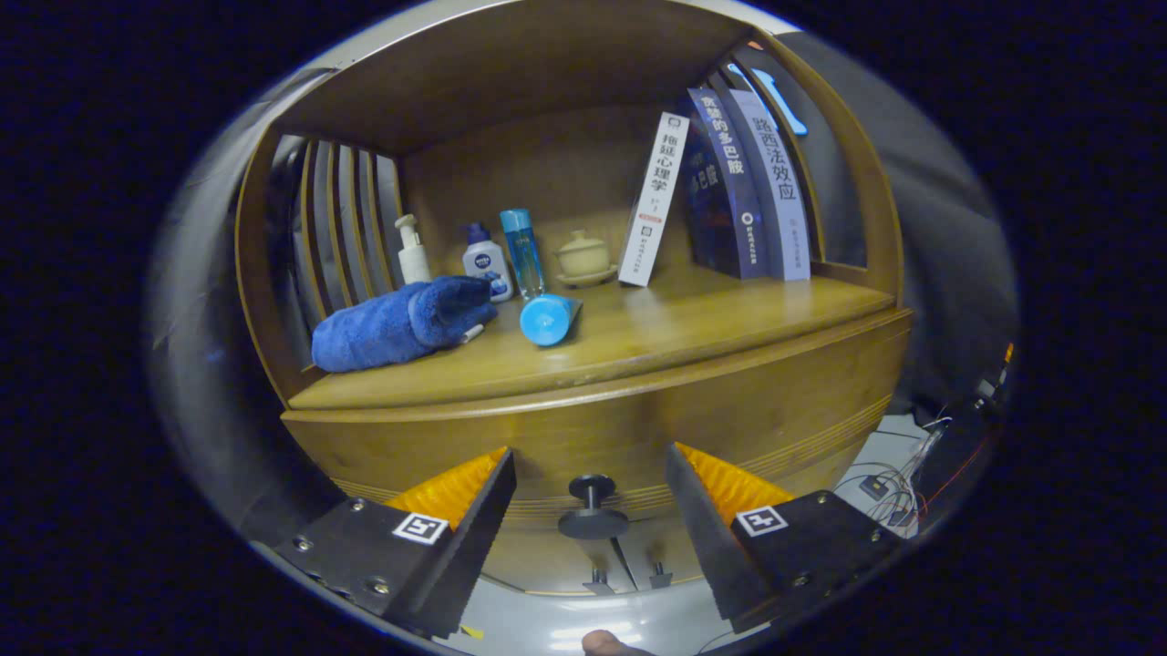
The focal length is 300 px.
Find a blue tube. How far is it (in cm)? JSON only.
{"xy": [551, 319], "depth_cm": 17.9}
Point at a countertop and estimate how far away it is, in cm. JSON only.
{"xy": [694, 329], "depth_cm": 17.6}
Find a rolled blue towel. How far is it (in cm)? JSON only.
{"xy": [400, 323], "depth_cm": 19.5}
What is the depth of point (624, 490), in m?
0.159
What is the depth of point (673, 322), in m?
0.193
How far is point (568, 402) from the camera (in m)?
0.139
